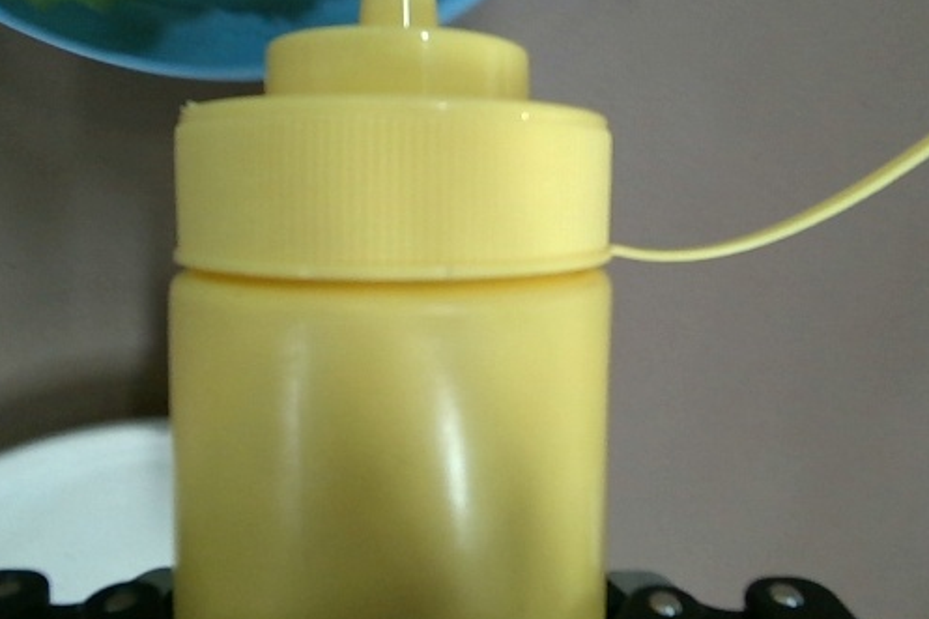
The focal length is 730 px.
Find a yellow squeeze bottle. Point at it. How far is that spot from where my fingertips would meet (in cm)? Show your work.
Where the fingertips would meet: at (422, 524), depth ≈ 16.4 cm
Yellow squeeze bottle: at (393, 296), depth ≈ 8.0 cm
Ahead = object depth - fingertip depth = 8.0 - 16.4 = -8.4 cm
Right of the fingertips ≈ 0.2 cm
Down from the fingertips ≈ -5.6 cm
Distance = √(ahead² + right² + down²) = √((-8.4)² + 0.2² + (-5.6)²) = 10.1 cm
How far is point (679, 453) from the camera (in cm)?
29.6
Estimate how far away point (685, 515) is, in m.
0.31
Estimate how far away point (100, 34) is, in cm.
16.3
